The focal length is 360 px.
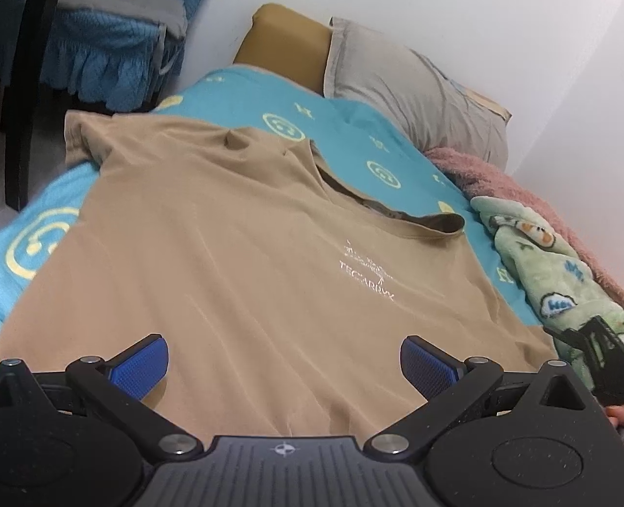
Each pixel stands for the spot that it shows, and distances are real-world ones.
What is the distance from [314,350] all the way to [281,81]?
0.72m

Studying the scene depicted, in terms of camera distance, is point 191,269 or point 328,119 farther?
point 328,119

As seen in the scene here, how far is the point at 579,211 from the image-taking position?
3.039 ft

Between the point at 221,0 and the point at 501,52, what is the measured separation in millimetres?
955

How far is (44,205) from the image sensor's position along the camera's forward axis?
0.763 ft

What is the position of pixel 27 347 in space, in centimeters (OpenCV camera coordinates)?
(-13.9, 4.7, 13.4)

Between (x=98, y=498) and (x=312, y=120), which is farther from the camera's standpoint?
(x=312, y=120)

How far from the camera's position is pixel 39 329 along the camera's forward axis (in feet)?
0.47

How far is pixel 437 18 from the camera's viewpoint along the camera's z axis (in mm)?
948

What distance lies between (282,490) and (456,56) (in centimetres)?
129.6

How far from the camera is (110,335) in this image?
0.17 m

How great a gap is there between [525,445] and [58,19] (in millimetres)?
989

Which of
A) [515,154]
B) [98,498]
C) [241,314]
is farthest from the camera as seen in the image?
[515,154]

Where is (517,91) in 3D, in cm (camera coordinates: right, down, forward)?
(76.2, -58.6, 107.9)

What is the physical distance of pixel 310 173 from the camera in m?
0.43

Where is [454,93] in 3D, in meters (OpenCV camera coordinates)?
(0.432, -0.475, 0.950)

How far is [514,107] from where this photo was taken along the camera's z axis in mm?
1116

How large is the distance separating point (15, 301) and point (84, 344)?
0.159 ft

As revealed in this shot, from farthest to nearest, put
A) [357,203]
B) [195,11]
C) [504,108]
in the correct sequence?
[504,108], [195,11], [357,203]

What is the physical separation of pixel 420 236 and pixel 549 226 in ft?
1.50

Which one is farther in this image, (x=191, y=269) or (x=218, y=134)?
(x=218, y=134)

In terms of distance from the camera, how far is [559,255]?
645 millimetres

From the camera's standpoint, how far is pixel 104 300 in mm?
183
